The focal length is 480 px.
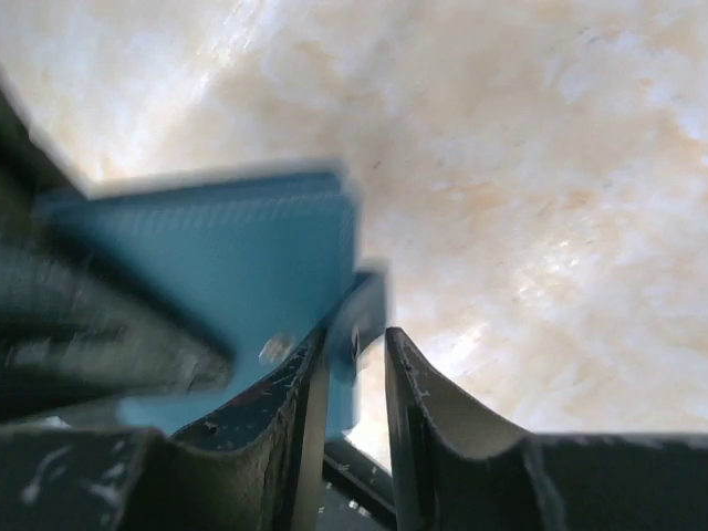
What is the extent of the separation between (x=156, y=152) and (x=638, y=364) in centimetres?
30.2

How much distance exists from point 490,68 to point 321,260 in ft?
0.509

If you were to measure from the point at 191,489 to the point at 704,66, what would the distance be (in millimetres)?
261

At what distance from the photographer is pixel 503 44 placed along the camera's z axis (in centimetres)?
22.4

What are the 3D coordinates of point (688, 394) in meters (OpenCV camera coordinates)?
(0.186, 0.072, 0.256)

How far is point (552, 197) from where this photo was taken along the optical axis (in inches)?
9.48

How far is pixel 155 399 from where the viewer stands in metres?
0.142

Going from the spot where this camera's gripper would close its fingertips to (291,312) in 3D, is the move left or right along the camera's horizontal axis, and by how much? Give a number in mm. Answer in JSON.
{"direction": "left", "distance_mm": 19}

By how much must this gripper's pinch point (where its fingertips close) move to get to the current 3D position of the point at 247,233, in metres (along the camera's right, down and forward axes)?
(-0.028, -0.029, -0.028)

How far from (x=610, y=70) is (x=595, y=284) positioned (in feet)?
0.350

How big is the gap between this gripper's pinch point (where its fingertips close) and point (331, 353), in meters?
0.010

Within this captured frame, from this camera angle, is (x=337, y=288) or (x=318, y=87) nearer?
(x=337, y=288)

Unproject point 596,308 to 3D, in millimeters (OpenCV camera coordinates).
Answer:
(132, 23, 254)

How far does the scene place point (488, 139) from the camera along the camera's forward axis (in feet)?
0.786

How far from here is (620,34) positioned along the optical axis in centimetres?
21.2

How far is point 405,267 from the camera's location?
0.272 metres

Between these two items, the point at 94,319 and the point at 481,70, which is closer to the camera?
the point at 94,319

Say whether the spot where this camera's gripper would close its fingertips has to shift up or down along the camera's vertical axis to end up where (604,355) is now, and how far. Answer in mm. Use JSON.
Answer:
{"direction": "down", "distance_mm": 29}

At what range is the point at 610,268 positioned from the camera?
0.245 m

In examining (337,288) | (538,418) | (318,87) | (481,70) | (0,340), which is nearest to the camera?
(0,340)

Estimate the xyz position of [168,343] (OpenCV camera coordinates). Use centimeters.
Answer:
(-4.9, 2.1, 12.8)

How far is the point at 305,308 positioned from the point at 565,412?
21.0 cm

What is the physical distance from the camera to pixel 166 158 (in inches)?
11.25

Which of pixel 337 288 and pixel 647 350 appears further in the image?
pixel 647 350

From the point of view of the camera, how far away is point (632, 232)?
237mm

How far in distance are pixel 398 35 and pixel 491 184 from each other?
3.43 inches

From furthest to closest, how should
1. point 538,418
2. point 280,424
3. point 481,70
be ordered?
point 538,418, point 481,70, point 280,424
